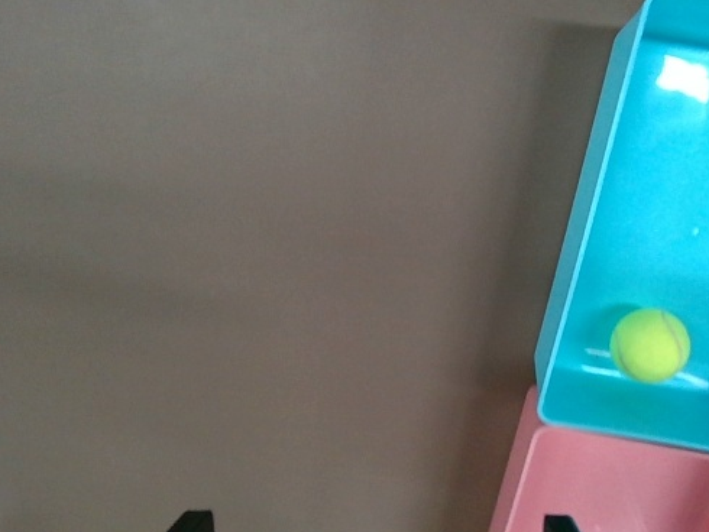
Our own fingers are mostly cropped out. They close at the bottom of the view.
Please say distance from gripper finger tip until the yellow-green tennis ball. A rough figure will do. about 38cm
